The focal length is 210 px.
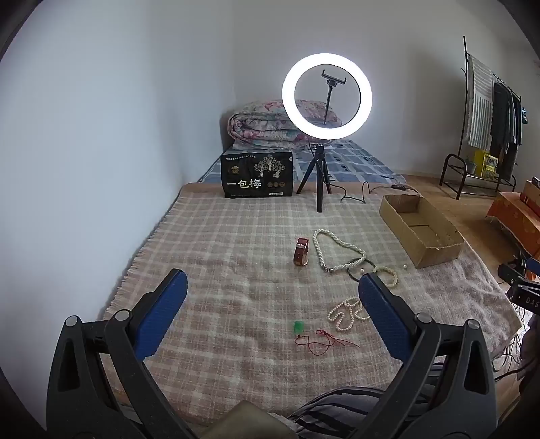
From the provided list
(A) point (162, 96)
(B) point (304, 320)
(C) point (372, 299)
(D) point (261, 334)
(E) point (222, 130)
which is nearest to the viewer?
(C) point (372, 299)

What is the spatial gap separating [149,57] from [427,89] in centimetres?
230.0

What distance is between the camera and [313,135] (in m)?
0.570

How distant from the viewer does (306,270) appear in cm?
41.8

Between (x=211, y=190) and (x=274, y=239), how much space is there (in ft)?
1.174

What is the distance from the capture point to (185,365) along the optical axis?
24.0 cm

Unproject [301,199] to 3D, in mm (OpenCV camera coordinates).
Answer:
(103, -47, 689)

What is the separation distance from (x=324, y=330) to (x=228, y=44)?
5.777ft

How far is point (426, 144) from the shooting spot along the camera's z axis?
168.5 cm

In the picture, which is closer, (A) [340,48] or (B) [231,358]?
(B) [231,358]

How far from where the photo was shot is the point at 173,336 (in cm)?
28.3

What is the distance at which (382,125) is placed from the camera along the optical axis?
1656 mm

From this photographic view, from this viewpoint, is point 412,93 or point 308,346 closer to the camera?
point 308,346

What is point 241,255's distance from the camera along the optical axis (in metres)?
0.457

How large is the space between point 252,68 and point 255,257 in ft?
5.436

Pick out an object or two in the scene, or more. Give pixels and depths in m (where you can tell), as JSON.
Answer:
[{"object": "plaid blanket", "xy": [219, 243], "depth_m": 0.491}, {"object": "tripod", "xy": [327, 98]}, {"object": "looped pearl strand", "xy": [346, 312]}, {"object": "red-strapped watch", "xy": [301, 256], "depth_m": 0.405}, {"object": "long pearl necklace", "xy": [337, 250]}, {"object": "black printed bag", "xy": [257, 174], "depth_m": 0.676}]

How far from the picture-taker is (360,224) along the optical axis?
1.825ft

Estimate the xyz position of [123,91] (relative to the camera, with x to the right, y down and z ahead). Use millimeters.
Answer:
(-355, -293, 341)
